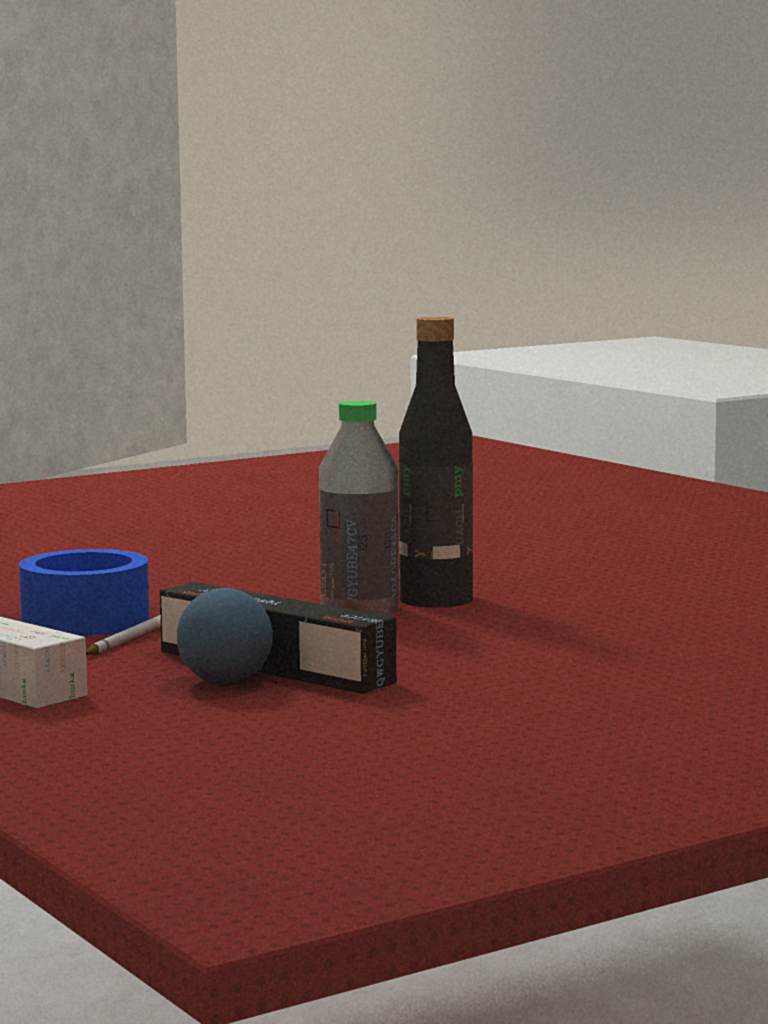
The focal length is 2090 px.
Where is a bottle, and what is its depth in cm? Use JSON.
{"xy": [359, 516], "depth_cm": 163.3}
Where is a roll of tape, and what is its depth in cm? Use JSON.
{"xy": [85, 592], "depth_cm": 159.4}
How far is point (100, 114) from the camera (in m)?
6.35
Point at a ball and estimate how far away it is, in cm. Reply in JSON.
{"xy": [224, 636], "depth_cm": 141.9}
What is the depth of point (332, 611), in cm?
146.3
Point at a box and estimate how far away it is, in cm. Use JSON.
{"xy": [307, 639], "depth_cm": 145.0}
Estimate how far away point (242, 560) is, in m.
1.88
